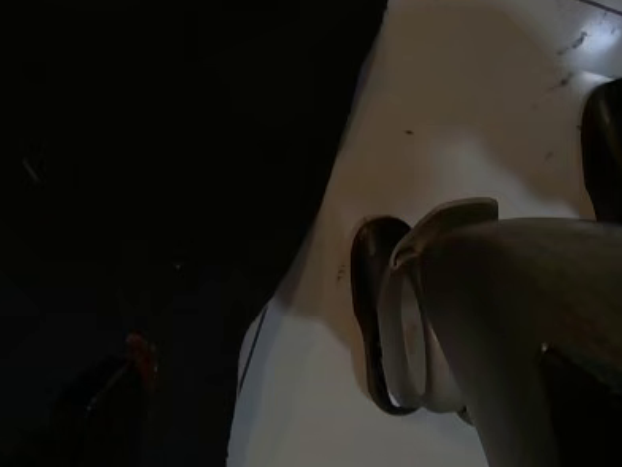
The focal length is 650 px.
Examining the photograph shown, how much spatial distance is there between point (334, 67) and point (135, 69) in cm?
16.2

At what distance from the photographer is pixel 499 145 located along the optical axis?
1.925 ft

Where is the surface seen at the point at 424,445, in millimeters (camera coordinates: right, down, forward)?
(111, 207, 618)

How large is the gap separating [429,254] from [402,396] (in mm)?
95

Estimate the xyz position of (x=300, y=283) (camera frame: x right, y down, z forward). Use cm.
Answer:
(-0.9, 4.5, 57.7)

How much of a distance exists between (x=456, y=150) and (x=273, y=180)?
16.5cm

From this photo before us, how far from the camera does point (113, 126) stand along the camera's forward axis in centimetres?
53.2

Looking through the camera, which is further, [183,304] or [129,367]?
[183,304]

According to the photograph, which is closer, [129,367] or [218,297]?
[129,367]

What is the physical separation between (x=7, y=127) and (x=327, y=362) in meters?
0.338

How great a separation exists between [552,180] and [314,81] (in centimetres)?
23.3

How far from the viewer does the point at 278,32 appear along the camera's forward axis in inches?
21.41

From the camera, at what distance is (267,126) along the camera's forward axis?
549 millimetres

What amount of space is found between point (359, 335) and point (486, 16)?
0.988 feet

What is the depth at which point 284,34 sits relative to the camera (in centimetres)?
54.5

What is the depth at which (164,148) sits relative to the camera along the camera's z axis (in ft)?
1.763

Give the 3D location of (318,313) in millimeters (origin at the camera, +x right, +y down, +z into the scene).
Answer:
(6, 73, 584)

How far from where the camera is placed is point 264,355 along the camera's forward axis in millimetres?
583

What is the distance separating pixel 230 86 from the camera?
0.540m

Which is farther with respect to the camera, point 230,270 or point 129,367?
point 230,270

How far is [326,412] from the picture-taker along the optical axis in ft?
1.973
